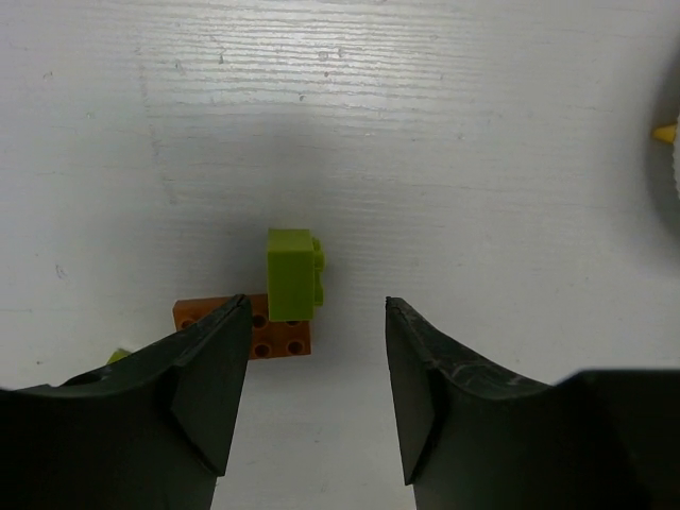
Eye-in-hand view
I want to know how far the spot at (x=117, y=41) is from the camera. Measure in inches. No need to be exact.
~6 in
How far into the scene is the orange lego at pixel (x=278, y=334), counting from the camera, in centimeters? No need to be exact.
~20 cm
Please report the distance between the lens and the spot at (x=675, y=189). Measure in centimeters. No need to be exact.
~21 cm
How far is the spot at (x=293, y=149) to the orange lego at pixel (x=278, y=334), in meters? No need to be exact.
~0.09 m
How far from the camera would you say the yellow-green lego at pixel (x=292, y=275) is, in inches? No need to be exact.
~7 in
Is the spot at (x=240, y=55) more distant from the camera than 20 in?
no
